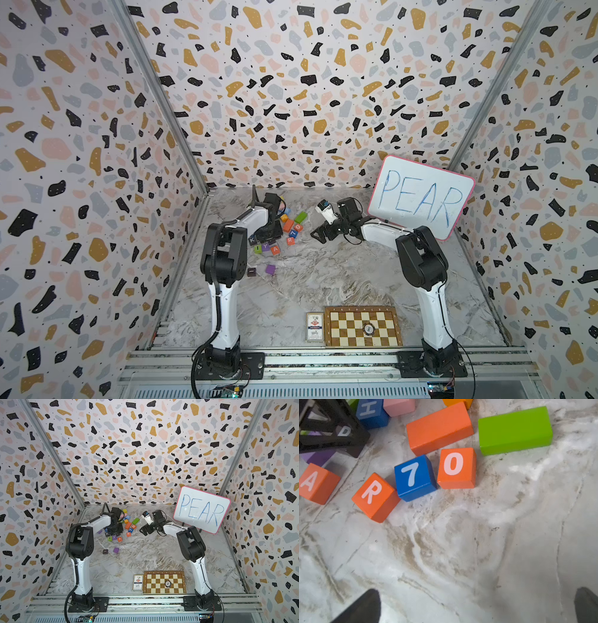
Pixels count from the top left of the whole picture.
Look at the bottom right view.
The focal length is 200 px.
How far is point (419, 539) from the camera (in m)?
0.162
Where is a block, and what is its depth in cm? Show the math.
Location: (315, 483)
Endpoints: (301, 475), (331, 492)
Size in the image = √((331 − 301)² + (492 − 475)²) = 34 px
Physical size ≈ 3.2 cm
Distance = focal length × physical size / size in the image = 200 × 3.2 / 34 = 18.8 cm
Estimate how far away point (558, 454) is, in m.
0.167
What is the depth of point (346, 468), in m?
0.205
